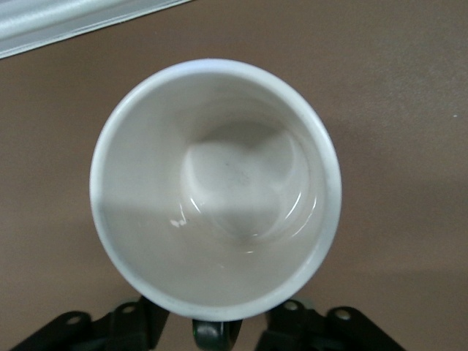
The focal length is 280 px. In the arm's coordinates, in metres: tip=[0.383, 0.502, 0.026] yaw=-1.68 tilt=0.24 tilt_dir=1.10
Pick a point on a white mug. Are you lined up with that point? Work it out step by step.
White mug: pixel (215, 182)
Spot straight below the gripper: (217, 279)
Error right in the picture ≈ -0.006 m
Error up in the picture ≈ 0.056 m
Picture right, in the arm's axes = (cos(yaw), sin(yaw)) = (cos(-1.68), sin(-1.68)) = (-0.109, -0.994)
Picture up, in the arm's axes = (-sin(yaw), cos(yaw)) = (0.994, -0.109)
Move = error right · picture right + error up · picture up = -0.006 · (-0.109, -0.994) + 0.056 · (0.994, -0.109) = (0.056, 0.000) m
New position = tip + move = (0.383, 0.502) + (0.056, 0.000) = (0.439, 0.502) m
Distance to move = √(0.056² + 0.000²) = 0.056 m
Lined up (within 0.02 m)? 0.056 ≥ 0.02, so no
